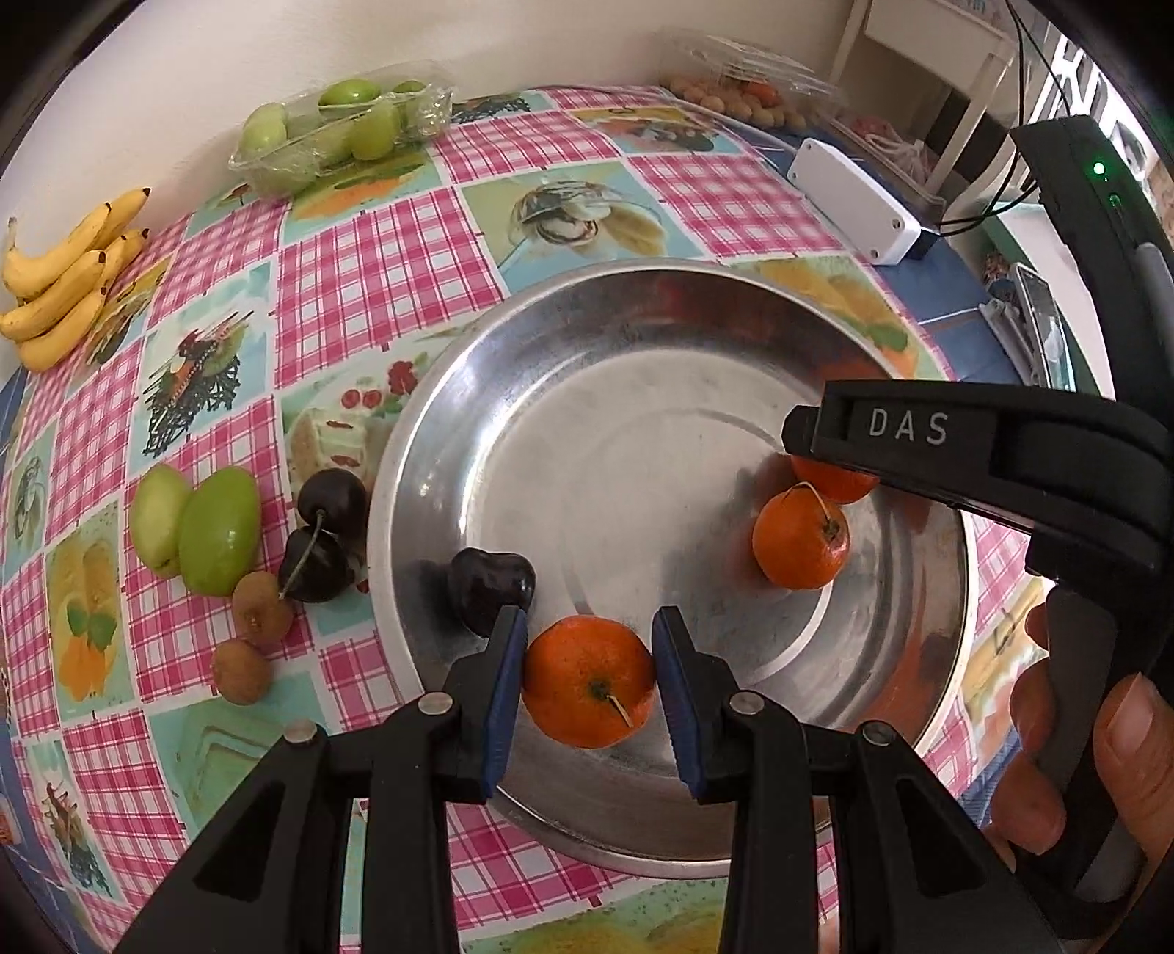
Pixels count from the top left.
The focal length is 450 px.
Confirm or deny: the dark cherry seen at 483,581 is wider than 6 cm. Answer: No
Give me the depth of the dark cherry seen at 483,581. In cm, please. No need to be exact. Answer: 14 cm
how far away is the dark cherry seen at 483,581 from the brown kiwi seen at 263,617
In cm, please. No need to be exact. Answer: 9 cm
